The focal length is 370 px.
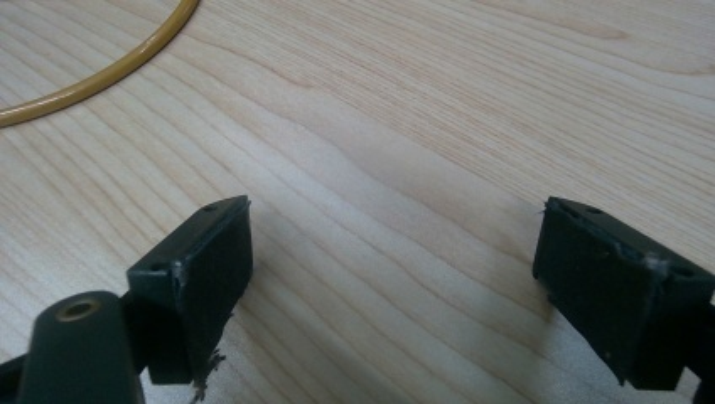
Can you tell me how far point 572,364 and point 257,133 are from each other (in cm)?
14.1

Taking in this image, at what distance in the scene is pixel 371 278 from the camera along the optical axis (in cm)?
12.7

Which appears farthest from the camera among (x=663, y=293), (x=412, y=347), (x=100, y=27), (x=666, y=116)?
(x=100, y=27)

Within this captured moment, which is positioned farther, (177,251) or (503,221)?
(503,221)

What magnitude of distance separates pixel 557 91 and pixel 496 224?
6.9cm

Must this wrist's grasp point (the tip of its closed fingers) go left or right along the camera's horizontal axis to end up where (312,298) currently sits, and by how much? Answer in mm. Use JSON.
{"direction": "left", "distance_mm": 24}

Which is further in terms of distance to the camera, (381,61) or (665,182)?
(381,61)

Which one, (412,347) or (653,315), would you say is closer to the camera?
(653,315)

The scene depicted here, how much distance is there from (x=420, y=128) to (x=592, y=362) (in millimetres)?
100

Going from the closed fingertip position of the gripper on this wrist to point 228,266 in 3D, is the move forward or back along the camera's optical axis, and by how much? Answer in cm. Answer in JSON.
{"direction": "back", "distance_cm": 2.8}

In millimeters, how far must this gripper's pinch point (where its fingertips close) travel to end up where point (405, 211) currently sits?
26

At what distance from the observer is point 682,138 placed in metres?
0.141

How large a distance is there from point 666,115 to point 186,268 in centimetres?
18.1

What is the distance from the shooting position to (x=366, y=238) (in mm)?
133

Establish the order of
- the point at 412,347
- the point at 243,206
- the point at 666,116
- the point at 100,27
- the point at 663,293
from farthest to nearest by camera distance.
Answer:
the point at 100,27
the point at 666,116
the point at 412,347
the point at 243,206
the point at 663,293

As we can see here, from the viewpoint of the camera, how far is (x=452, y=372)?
0.114 meters

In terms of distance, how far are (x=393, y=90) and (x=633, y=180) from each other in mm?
99

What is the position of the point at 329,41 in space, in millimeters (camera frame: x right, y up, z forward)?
(-13, 77, 175)

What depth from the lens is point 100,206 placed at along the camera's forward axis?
147mm

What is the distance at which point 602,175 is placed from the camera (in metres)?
0.137

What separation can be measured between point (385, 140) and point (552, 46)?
0.092 meters

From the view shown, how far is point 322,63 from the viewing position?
170 mm

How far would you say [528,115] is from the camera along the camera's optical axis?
5.92 inches

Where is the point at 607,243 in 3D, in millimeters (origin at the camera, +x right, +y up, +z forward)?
(50, -8, 72)

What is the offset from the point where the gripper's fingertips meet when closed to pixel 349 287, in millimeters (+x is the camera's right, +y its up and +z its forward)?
(-11, -23, 14)

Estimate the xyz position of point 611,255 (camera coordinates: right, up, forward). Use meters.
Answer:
(0.050, -0.011, 0.072)

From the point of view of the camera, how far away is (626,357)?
0.069m
